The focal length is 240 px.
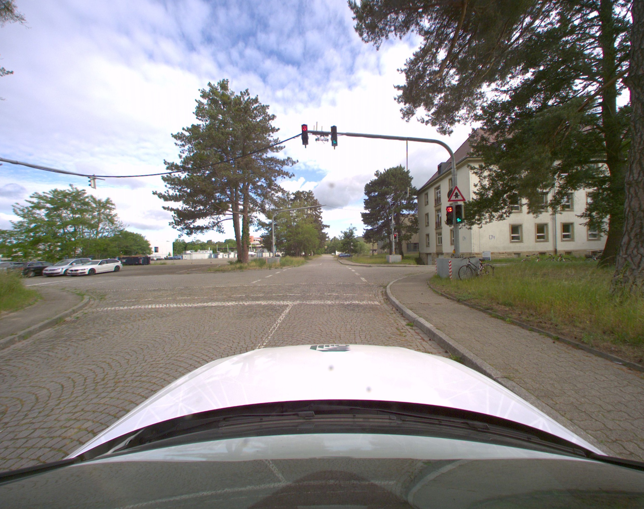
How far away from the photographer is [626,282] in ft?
13.8

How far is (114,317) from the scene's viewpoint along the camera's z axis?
256 inches

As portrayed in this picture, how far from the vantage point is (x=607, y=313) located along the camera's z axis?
12.3ft

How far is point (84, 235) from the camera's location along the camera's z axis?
33.8 metres

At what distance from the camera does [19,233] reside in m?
27.6

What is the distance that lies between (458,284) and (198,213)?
2505 cm

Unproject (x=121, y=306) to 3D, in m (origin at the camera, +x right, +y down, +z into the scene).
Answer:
(-6.82, 1.77, 8.03)

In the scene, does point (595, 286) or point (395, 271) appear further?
point (395, 271)

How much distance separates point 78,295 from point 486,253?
3186 centimetres

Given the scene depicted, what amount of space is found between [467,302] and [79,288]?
61.4 ft

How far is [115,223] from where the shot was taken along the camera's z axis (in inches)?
1307

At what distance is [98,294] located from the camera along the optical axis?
11296 millimetres

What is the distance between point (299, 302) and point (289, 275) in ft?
30.6

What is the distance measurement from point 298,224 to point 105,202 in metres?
33.0

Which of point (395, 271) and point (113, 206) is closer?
point (395, 271)

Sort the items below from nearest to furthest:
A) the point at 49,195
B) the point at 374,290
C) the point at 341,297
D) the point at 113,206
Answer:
the point at 341,297, the point at 374,290, the point at 49,195, the point at 113,206

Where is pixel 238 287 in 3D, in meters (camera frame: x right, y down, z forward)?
(-4.12, 1.61, 11.33)

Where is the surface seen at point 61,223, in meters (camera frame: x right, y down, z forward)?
(-31.25, -3.42, 28.47)

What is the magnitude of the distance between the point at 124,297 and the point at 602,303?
14507 millimetres

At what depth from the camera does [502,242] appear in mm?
28118

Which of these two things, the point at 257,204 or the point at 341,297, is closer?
the point at 341,297

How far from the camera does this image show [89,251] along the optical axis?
29733 mm

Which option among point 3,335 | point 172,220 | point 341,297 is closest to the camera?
point 3,335
